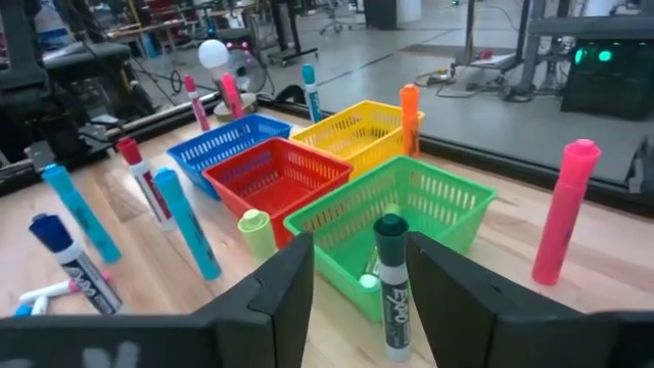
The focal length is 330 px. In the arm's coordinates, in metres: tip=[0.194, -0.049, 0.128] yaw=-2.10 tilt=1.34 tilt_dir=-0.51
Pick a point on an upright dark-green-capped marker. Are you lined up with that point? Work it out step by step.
Upright dark-green-capped marker: at (393, 281)
Spot straight below the gripper: below the picture
Gap right in the picture ≈ 0.018 m
Gap up in the picture ≈ 0.044 m
Picture right, in the arm's axes = (cos(yaw), sin(yaw)) = (cos(-2.10), sin(-2.10)) = (-0.505, -0.863)
Picture up, in the arm's axes = (-sin(yaw), cos(yaw)) = (0.863, -0.505)
Move = gap right × picture right + gap up × picture up = 0.018 × (-0.505, -0.863) + 0.044 × (0.863, -0.505) = (0.029, -0.038) m
Goal = tip + move = (0.194, -0.049) + (0.029, -0.038) = (0.223, -0.087) m
Length of the move = √(0.029² + (-0.038)²) = 0.048 m
Lined up (within 0.02 m)? 0.048 ≥ 0.02, so no
